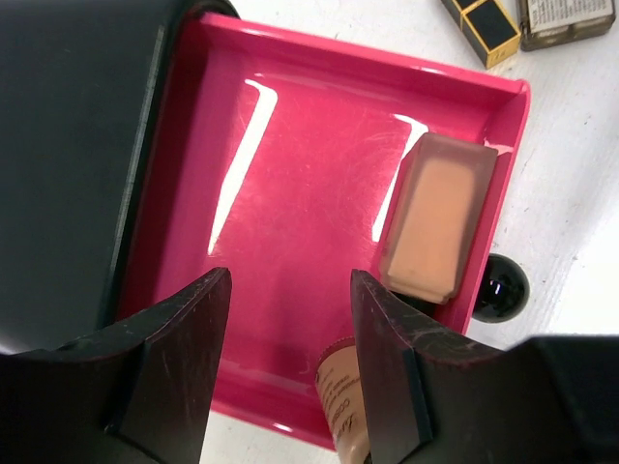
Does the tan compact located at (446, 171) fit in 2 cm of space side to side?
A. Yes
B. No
B. No
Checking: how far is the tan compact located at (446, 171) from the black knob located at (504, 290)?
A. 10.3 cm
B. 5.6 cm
B. 5.6 cm
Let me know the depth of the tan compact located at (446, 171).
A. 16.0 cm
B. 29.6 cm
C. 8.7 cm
A. 16.0 cm
